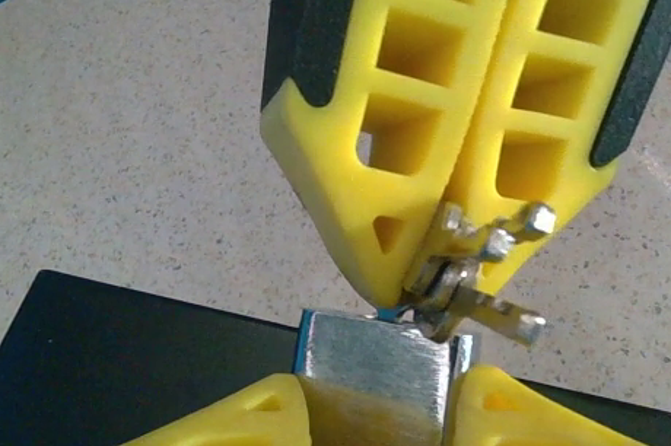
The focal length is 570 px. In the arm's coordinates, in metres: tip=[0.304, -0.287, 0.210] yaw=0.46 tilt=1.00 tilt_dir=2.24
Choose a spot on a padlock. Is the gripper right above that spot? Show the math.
Padlock: at (371, 386)
Spot straight below the gripper: (381, 411)
Gap right in the picture ≈ 0.000 m
Gap up in the picture ≈ 0.002 m
Picture right, in the arm's axes = (cos(yaw), sin(yaw)) = (cos(0.46), sin(0.46)) = (0.896, 0.444)
Picture up, in the arm's axes = (-sin(yaw), cos(yaw)) = (-0.444, 0.896)
Move = gap right * picture right + gap up * picture up = 0.000 * (0.896, 0.444) + 0.002 * (-0.444, 0.896) = (-0.001, 0.002) m
Target = tip + move = (0.304, -0.287) + (-0.001, 0.002) = (0.303, -0.285) m
Distance to move = sqrt((-0.001)^2 + 0.002^2) = 0.002 m
Lined up (within 0.02 m)? 0.002 < 0.02, so yes
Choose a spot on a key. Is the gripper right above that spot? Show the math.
Key: at (479, 277)
Spot straight below the gripper: (381, 411)
Gap right in the picture ≈ 0.019 m
Gap up in the picture ≈ 0.016 m
Picture right, in the arm's axes = (cos(yaw), sin(yaw)) = (cos(0.46), sin(0.46)) = (0.896, 0.444)
Picture up, in the arm's axes = (-sin(yaw), cos(yaw)) = (-0.444, 0.896)
Move = gap right * picture right + gap up * picture up = 0.019 * (0.896, 0.444) + 0.016 * (-0.444, 0.896) = (0.010, 0.023) m
Target = tip + move = (0.304, -0.287) + (0.010, 0.023) = (0.314, -0.264) m
Distance to move = sqrt(0.010^2 + 0.023^2) = 0.025 m
Lined up (within 0.02 m)? 0.025 >= 0.02, so no
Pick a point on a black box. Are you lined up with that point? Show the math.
Black box: at (97, 379)
Spot straight below the gripper: (381, 411)
Gap right in the picture ≈ -0.078 m
Gap up in the picture ≈ 0.012 m
Picture right, in the arm's axes = (cos(yaw), sin(yaw)) = (cos(0.46), sin(0.46)) = (0.896, 0.444)
Picture up, in the arm's axes = (-sin(yaw), cos(yaw)) = (-0.444, 0.896)
Move = gap right * picture right + gap up * picture up = -0.078 * (0.896, 0.444) + 0.012 * (-0.444, 0.896) = (-0.075, -0.024) m
Target = tip + move = (0.304, -0.287) + (-0.075, -0.024) = (0.229, -0.311) m
Distance to move = sqrt((-0.075)^2 + (-0.024)^2) = 0.079 m
Lined up (within 0.02 m)? 0.079 >= 0.02, so no
